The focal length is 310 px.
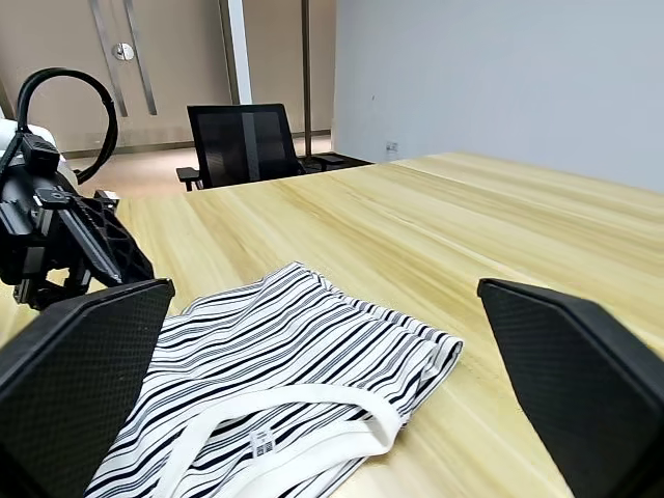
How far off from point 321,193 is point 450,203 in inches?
10.03

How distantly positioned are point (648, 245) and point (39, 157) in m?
0.666

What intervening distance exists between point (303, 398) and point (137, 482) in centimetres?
10.4

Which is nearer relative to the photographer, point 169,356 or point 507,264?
point 169,356

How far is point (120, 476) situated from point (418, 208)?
535mm

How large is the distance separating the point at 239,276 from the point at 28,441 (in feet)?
1.128

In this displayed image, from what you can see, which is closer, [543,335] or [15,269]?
[543,335]

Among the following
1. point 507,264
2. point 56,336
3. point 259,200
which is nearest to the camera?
point 56,336

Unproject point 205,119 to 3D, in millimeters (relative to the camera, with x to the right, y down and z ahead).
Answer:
(-462, -542, 1160)

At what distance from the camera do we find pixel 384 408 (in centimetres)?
20.4

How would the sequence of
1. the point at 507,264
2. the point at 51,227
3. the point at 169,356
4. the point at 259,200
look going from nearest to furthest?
the point at 51,227 < the point at 169,356 < the point at 507,264 < the point at 259,200

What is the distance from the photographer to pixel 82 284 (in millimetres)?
197

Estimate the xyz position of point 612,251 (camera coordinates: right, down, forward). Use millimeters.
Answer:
(378, -21, 422)

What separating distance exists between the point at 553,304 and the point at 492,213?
0.538m

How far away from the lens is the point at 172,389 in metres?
0.223

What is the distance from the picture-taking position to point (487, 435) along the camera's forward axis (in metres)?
0.209

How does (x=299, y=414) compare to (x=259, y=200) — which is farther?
(x=259, y=200)

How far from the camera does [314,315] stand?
0.939ft

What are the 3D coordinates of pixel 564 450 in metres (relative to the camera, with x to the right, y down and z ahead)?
(0.046, 0.036, 0.061)

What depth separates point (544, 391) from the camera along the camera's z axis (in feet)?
0.222

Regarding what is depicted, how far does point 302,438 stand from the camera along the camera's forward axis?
20.1 centimetres

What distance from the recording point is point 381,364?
239 mm

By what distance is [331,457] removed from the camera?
0.193m
